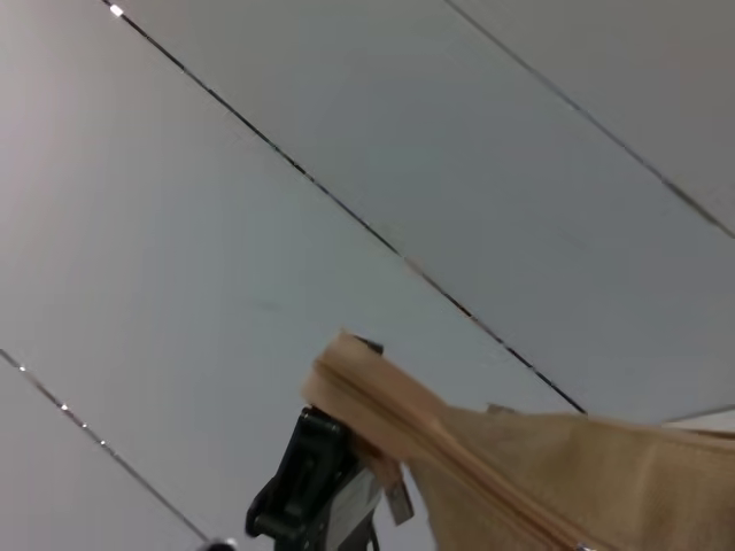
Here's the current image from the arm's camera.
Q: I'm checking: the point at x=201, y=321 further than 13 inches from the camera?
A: yes
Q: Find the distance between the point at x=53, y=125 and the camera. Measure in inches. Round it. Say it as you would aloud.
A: thirty-four inches
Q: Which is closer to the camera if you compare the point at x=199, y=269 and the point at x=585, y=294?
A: the point at x=585, y=294
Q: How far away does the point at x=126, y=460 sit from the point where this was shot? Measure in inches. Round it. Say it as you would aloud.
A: thirty inches
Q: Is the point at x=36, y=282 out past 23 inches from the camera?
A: yes
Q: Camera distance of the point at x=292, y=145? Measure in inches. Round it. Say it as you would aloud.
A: thirty-four inches
